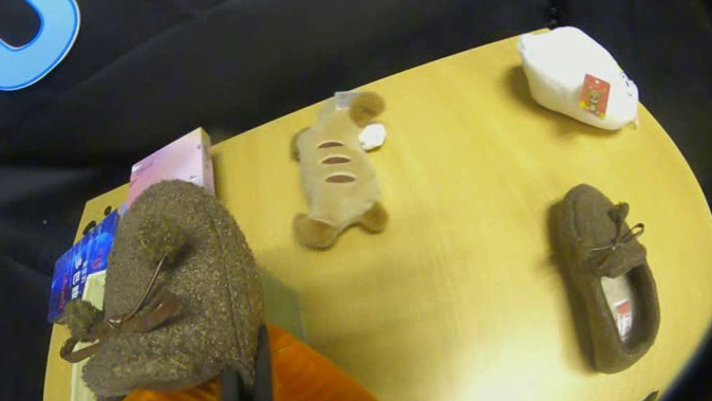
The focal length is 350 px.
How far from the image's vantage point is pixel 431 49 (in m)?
0.667

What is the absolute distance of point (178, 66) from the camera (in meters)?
0.524

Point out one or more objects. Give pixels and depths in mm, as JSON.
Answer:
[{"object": "orange storage box", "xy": [304, 388], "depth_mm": 91}]

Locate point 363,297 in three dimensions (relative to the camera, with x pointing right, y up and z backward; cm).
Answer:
(1.4, -12.8, -38.9)

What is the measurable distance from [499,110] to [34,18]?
0.799 metres

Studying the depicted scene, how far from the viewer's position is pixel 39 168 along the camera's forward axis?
1.935ft

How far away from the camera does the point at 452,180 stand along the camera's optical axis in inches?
17.56

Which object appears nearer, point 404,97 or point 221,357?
point 221,357

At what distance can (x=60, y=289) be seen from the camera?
18.21 inches

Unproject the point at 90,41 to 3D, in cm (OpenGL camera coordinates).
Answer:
(-43.9, 32.9, -41.2)

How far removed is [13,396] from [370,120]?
1149 millimetres

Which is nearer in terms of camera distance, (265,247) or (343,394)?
(343,394)

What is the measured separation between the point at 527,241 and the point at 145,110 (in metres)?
0.699

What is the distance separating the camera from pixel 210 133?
67.2 cm

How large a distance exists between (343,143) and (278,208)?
15.1 centimetres

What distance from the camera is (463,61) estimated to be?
567 millimetres

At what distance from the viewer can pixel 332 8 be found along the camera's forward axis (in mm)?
537

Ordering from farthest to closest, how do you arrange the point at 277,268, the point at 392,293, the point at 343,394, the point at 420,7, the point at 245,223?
1. the point at 420,7
2. the point at 245,223
3. the point at 277,268
4. the point at 392,293
5. the point at 343,394
